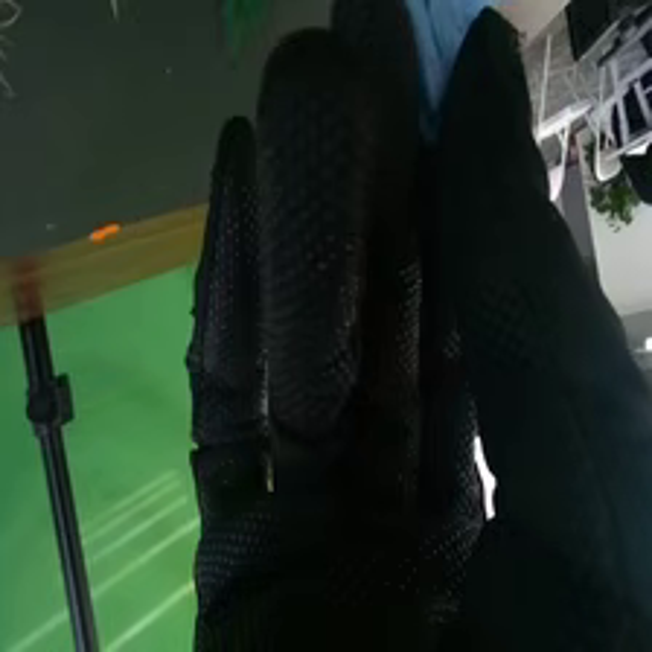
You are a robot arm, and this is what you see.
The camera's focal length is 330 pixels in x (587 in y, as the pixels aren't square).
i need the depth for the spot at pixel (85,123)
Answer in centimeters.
approx. 18.3 cm

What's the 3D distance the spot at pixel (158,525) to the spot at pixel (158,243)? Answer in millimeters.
approx. 970 mm

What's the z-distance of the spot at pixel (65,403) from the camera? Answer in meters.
approx. 0.363 m

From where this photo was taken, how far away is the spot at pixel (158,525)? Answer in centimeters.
approx. 110.1 cm

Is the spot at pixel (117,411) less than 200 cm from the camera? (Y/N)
Y

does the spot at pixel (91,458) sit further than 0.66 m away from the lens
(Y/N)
Y

